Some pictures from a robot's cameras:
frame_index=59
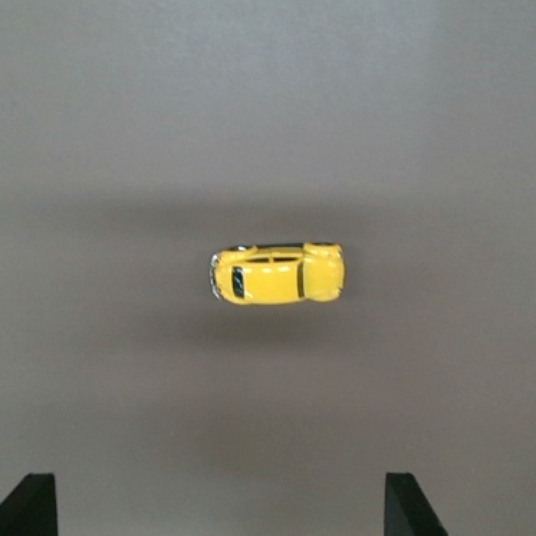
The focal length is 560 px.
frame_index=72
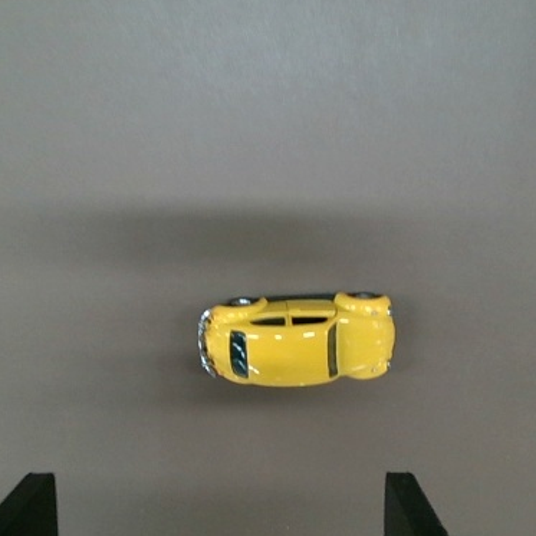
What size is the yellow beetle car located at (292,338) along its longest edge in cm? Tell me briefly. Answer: Around 10.9 centimeters long.
